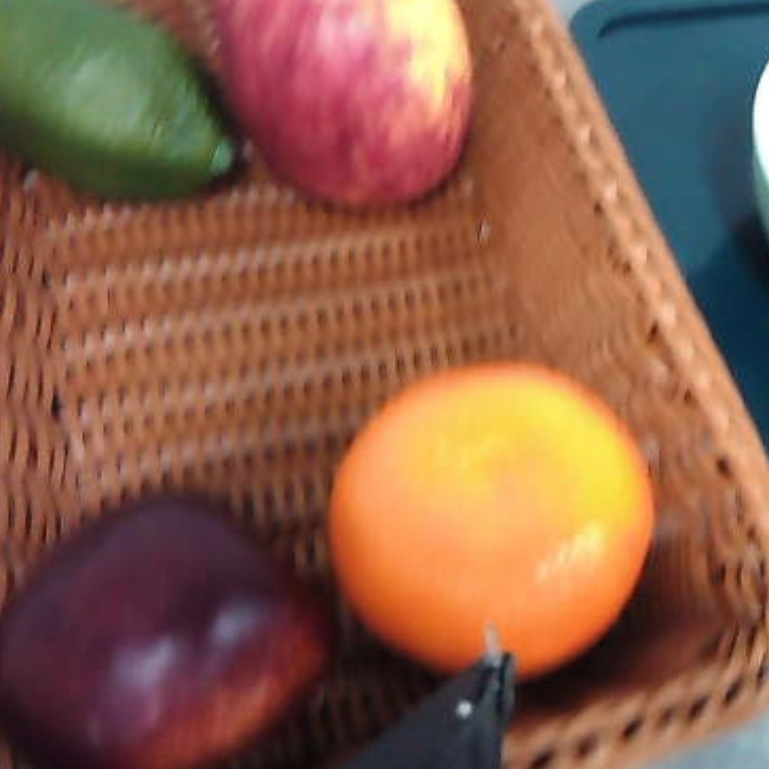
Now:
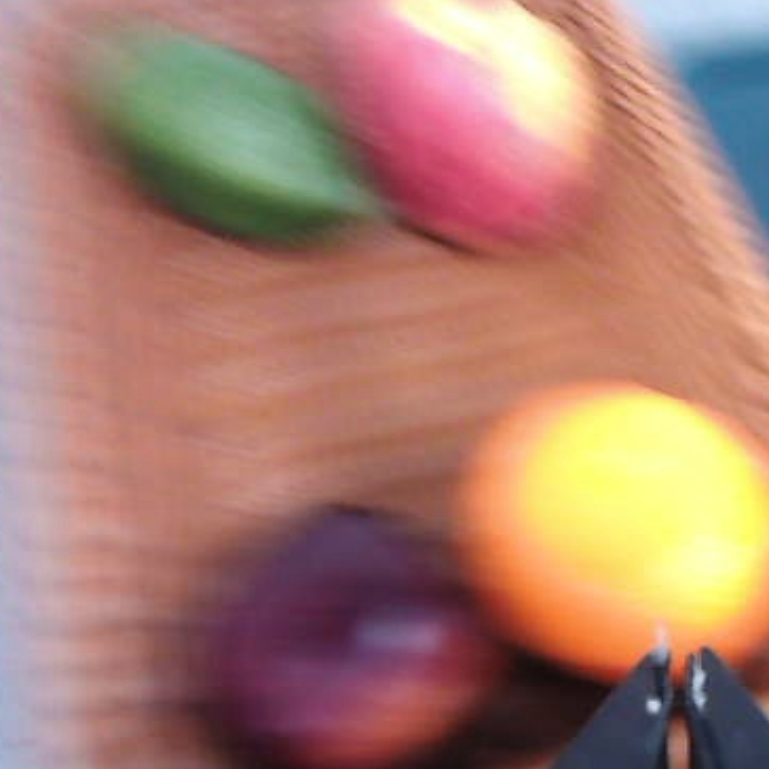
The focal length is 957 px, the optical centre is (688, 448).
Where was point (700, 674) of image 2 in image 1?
on the gripper
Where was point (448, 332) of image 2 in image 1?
[321, 296]
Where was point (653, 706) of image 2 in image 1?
on the gripper
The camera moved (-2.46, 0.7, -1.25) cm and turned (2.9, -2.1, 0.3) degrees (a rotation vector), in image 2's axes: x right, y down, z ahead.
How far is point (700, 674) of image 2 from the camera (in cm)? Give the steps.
Same point in image 1: it moves with the camera, so can't triangulate
Depth by eye ≈ 11.6 cm
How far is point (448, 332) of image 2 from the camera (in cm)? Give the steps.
Same point in image 1: (321, 296)
Lens distortion: small
Without the rotation = (321, 296) rotated by (-2.9, 2.1, -0.3) degrees = (362, 349)
Shift in x = 362 - 448 = -86 px
Pixels from centre = 362 - 688 = -326 px
Depth = (focal length * move right - pixels from centre * move ahead) / shift = (957 * (-2.46) - (-326) * (-1.25)) / (-86) = (-2354.22 - 407.5) / (-86) = -2761.72 / (-86) = 32.1 cm
